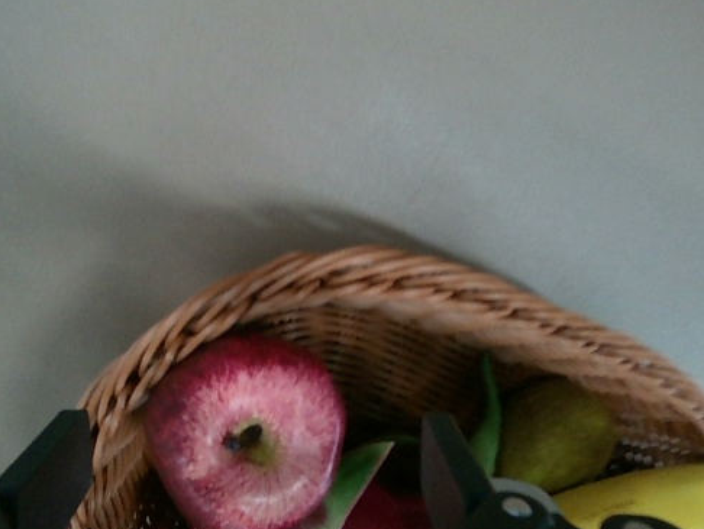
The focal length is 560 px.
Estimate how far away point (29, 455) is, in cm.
12.3
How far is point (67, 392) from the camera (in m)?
0.272
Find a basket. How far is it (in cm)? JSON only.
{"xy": [400, 323], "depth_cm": 28.3}
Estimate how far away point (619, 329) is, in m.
0.317
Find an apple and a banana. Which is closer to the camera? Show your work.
Apple: at (246, 415), depth ≈ 18.9 cm
Banana: at (703, 497), depth ≈ 23.9 cm
Comparison: 18.9 < 23.9
Closer: apple
